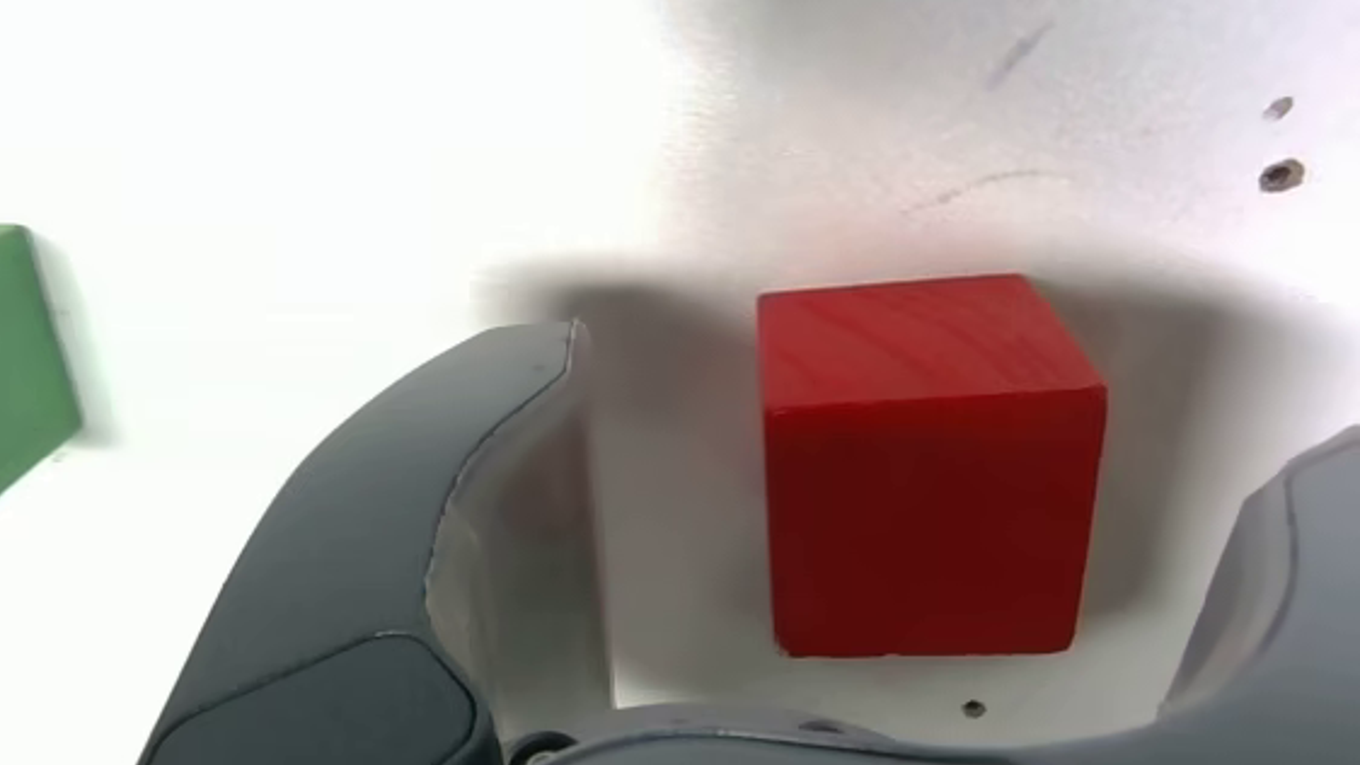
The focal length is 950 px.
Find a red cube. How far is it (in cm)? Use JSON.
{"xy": [925, 463], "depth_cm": 11.3}
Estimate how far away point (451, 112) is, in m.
0.142
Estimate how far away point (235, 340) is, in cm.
16.6
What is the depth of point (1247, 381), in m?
0.145
